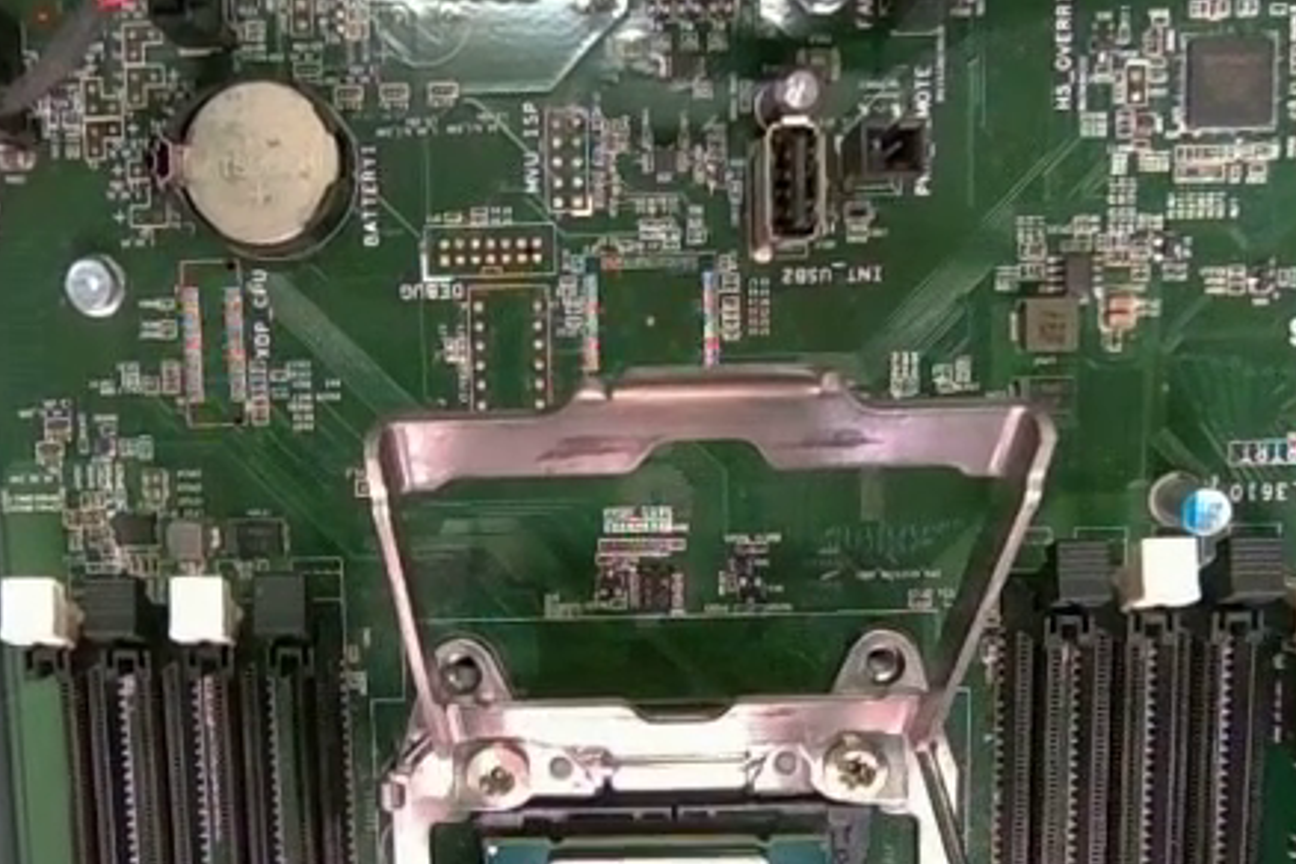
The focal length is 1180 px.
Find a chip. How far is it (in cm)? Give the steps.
Pixel: (1232, 90)
Endpoints: (1230, 36), (1230, 128)
Apparent size = 128 - 36 = 92 px
True size ~ 1.1 cm
Depth = focal length * true size / apparent size = 1180 * 1.1 / 92 = 14.1 cm
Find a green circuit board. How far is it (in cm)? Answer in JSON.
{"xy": [1099, 193], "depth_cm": 15.0}
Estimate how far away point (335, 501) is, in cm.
15.6
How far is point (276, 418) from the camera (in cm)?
15.5
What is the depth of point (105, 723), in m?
0.156
